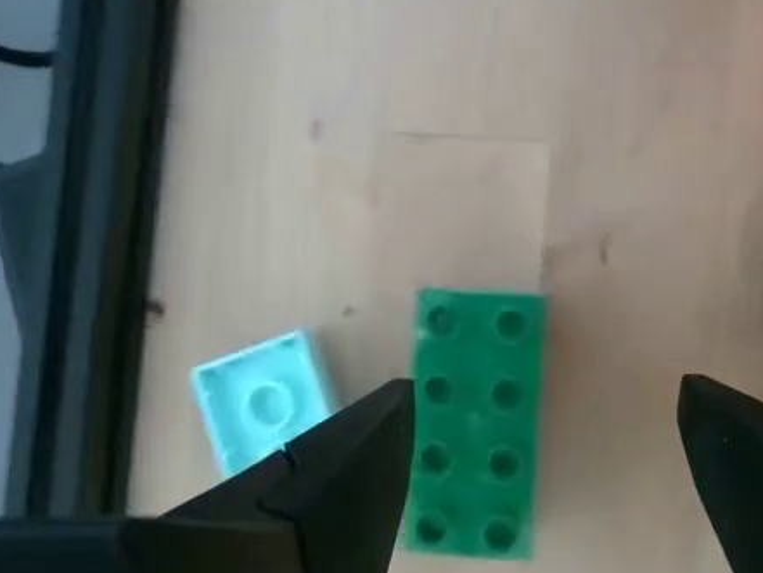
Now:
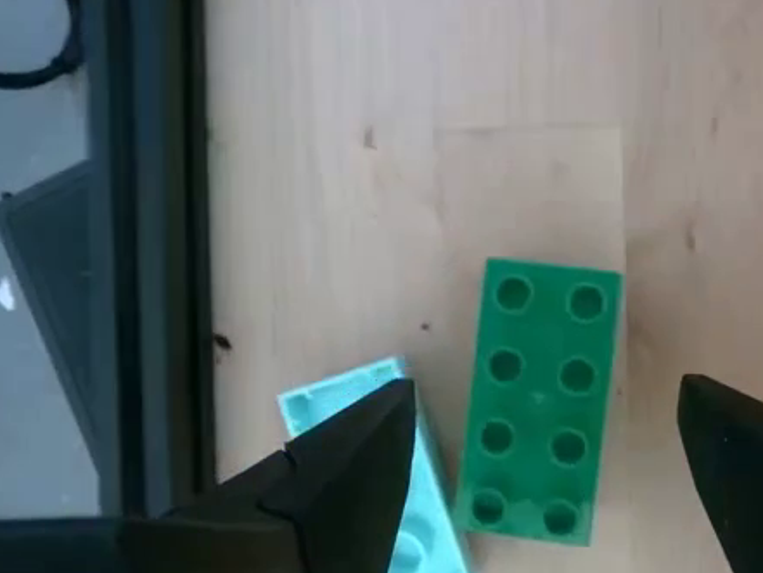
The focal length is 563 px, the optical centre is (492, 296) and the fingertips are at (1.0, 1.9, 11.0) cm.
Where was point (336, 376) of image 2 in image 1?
[246, 350]
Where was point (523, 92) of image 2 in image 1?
[461, 103]
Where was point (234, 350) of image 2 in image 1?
[166, 317]
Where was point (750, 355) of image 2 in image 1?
[654, 366]
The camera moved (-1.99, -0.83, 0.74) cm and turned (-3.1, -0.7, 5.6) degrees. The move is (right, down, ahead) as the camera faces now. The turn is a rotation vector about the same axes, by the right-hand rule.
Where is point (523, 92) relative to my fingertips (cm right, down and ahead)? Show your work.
Same point in image 1: (461, 103)
Lens distortion: small
With the camera's turn undone = (461, 103) rotated by (3.1, 0.7, -5.6) degrees = (447, 72)
Shift in x = 447 - 523 = -76 px
Pixels from centre = 447 - 492 = -45 px
Depth = (focal length · move right - pixels from centre · move ahead) / shift = (563 · (-1.99) - (-45) · 0.74) / (-76) = (-1120.37 - (-33.3)) / (-76) = -1087.07 / (-76) = 14.3 cm
Right of the camera = (x - centre x) · depth / focal length = (523 - 492) · 14.3 / 563 = 0.8 cm
Down from the camera = (y - centre y) · depth / focal length = (92 - 296) · 14.3 / 563 = -5.2 cm
From the fingertips = (right, down, depth) - fingertips = (0.8, -5.2, 14.3) - (1.0, 1.9, 11.0) = (-0.2, -7.1, 3.3) cm
Would the fingertips close on that exact spot? no
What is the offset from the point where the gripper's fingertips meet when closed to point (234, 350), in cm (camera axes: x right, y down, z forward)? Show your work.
Same point in image 1: (166, 317)
Lens distortion: small
With the camera's turn undone = (166, 317) rotated by (3.1, 0.7, -5.6) degrees = (178, 318)
Shift in x = 178 - 234 = -56 px
Pixels from centre = 178 - 492 = -314 px
Depth = (focal length · move right - pixels from centre · move ahead) / shift = (563 · (-1.99) - (-314) · 0.74) / (-56) = (-1120.37 - (-232.36)) / (-56) = -888.01 / (-56) = 15.9 cm
Right of the camera = (x - centre x) · depth / focal length = (234 - 492) · 15.9 / 563 = -7.3 cm
Down from the camera = (y - centre y) · depth / focal length = (350 - 296) · 15.9 / 563 = 1.5 cm
From the fingertips = (right, down, depth) - fingertips = (-7.3, 1.5, 15.9) - (1.0, 1.9, 11.0) = (-8.3, -0.4, 4.9) cm
Would the fingertips close on that exact spot? no
